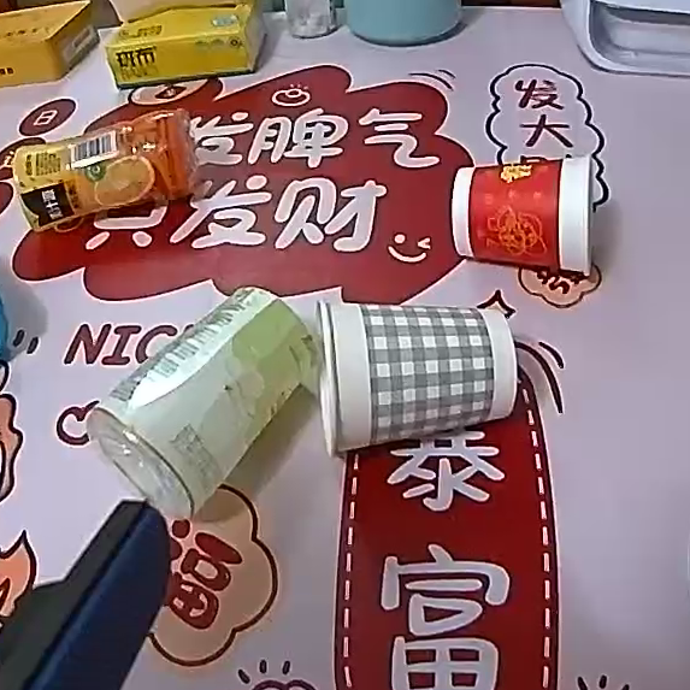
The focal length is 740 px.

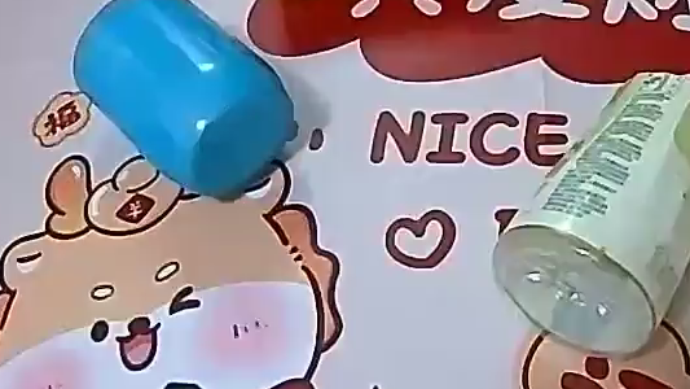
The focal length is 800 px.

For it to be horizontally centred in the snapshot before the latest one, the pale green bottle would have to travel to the right.
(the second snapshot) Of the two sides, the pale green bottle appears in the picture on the right.
